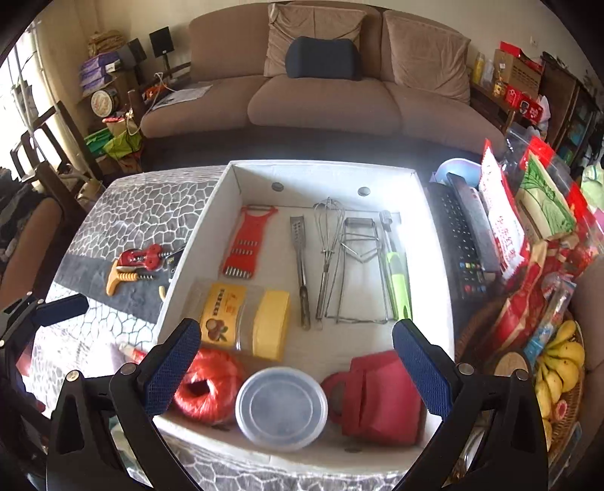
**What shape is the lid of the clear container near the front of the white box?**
Round

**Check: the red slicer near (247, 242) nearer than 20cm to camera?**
no

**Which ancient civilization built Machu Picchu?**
Machu Picchu was built by the Inca.

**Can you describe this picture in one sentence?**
A gripper reaches over a white box of kitchen tools and containers on a patterned tabletop, with snacks and bananas to the right and a brown sofa behind.

